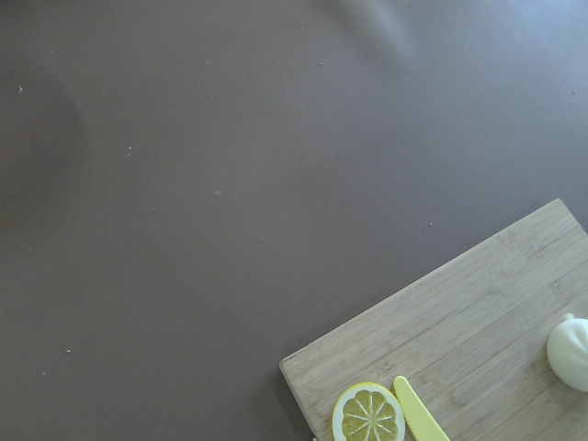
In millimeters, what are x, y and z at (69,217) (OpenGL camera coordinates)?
(-195, 5, -370)

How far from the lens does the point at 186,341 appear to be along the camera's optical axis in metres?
0.348

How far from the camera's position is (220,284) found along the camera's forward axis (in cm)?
36.9

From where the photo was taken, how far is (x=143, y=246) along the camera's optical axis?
1.215 ft

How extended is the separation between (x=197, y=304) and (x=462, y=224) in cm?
26.7

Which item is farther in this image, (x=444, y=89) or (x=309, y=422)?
(x=444, y=89)

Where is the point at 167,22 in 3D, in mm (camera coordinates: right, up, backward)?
(-138, 218, -464)

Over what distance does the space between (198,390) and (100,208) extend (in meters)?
0.178

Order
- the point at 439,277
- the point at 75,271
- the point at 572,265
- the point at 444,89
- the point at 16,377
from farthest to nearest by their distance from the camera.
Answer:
the point at 444,89, the point at 572,265, the point at 439,277, the point at 75,271, the point at 16,377

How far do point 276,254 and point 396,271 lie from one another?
4.47 inches

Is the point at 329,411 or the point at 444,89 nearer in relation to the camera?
the point at 329,411

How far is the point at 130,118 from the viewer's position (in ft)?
1.356

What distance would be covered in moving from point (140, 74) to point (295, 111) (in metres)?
0.162

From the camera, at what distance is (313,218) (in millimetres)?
405

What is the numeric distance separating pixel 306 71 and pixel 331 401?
0.335 meters

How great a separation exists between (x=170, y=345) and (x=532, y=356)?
1.014 ft

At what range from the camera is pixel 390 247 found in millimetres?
406

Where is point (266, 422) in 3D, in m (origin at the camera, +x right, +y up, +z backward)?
(-0.022, -0.156, -0.335)

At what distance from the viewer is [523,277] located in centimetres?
39.8

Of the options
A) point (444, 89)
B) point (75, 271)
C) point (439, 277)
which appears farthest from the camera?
point (444, 89)

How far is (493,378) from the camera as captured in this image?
1.179 feet

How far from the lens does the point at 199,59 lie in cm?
45.2

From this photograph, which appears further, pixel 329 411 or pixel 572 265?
pixel 572 265
